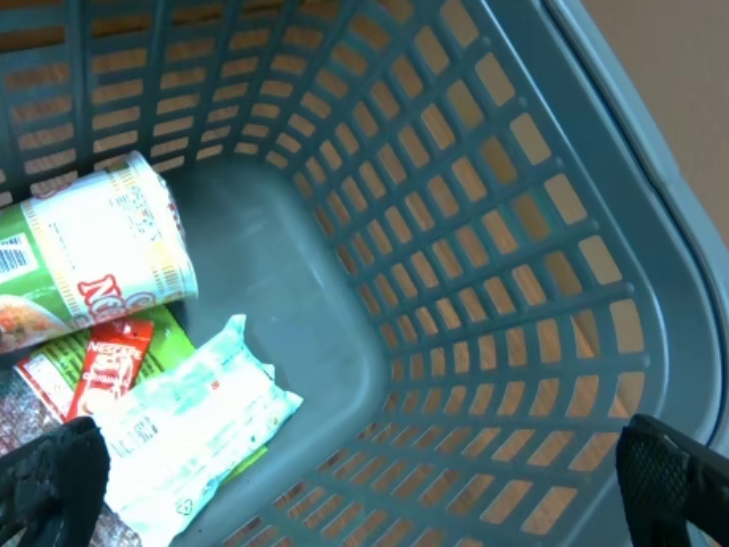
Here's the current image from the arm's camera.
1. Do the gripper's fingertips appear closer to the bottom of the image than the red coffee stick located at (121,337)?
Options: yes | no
yes
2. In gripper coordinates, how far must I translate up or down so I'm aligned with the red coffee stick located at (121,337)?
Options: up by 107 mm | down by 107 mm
down by 107 mm
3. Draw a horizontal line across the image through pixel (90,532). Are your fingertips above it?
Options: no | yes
yes
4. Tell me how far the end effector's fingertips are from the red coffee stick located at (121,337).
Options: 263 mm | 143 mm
263 mm
